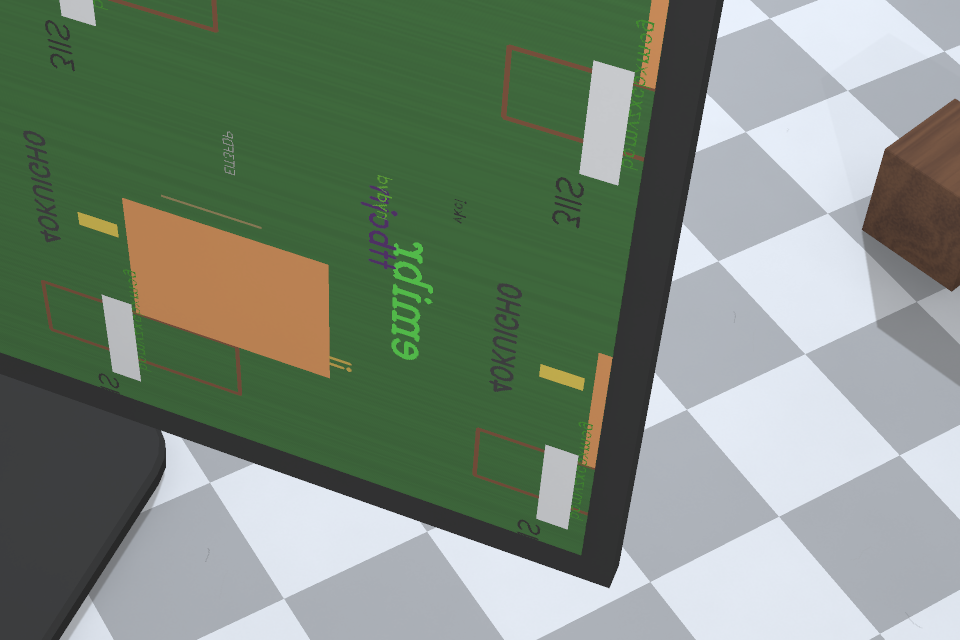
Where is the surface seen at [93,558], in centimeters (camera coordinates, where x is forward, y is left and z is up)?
(65.0, 13.3, -8.2)

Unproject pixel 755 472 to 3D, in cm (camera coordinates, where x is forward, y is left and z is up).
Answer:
(70.2, -10.2, -5.7)

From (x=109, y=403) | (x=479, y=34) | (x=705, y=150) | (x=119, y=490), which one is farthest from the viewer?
(x=705, y=150)

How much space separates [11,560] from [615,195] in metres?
0.325

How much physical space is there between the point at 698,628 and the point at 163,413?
0.221m

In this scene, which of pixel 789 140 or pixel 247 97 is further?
pixel 789 140

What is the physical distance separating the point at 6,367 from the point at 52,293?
4.6 cm

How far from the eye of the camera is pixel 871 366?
740mm

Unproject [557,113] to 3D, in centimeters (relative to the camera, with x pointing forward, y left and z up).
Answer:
(39.6, -1.6, 4.3)

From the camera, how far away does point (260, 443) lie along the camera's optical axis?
0.524m

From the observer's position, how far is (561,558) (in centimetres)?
50.8

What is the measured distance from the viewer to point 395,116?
1.360ft

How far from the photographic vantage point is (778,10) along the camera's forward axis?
885mm

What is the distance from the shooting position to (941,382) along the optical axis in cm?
73.6

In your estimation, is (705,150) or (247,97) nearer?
(247,97)

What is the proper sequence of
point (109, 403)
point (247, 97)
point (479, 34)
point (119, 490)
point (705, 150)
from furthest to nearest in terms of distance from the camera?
1. point (705, 150)
2. point (119, 490)
3. point (109, 403)
4. point (247, 97)
5. point (479, 34)

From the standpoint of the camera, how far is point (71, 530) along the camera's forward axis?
657 mm

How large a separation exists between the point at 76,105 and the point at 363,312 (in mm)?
85

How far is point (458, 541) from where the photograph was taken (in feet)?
2.213

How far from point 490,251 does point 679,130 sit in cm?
6.4

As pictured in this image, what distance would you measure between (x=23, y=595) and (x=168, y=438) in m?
0.087

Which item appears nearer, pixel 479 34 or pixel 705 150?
pixel 479 34

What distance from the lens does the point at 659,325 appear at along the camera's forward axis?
1.425 ft
